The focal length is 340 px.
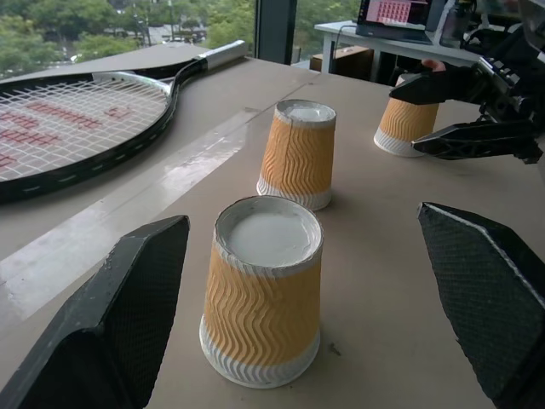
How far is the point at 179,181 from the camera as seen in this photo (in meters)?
0.331

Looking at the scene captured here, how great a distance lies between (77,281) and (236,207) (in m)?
0.134

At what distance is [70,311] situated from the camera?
0.193 feet

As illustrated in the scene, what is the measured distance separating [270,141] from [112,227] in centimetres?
14.8

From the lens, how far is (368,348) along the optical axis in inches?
7.91

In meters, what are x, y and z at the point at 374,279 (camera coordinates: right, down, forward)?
(0.073, 0.055, 0.246)

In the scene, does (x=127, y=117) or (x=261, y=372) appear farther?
(x=127, y=117)

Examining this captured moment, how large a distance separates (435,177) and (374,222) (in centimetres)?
12.5

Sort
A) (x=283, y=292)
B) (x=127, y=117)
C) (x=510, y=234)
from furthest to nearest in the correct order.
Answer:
1. (x=127, y=117)
2. (x=283, y=292)
3. (x=510, y=234)

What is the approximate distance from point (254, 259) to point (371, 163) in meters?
0.283

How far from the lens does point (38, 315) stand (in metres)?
0.199

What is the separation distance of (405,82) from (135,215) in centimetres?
28.7

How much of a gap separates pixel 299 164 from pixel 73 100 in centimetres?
34.9

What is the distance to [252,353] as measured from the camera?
17.1cm

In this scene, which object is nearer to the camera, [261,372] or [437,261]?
[437,261]

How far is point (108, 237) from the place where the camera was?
0.259 metres

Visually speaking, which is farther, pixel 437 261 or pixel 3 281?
pixel 3 281

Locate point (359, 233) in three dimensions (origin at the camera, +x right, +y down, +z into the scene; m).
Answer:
(0.072, 0.025, 0.286)

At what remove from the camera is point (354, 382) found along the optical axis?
18.4 centimetres

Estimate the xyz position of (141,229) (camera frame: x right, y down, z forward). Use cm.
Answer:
(-3.1, 0.6, 7.9)

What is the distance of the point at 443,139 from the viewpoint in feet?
0.874

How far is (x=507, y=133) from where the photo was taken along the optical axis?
0.252 metres

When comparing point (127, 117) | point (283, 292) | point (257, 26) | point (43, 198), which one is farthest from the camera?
point (257, 26)
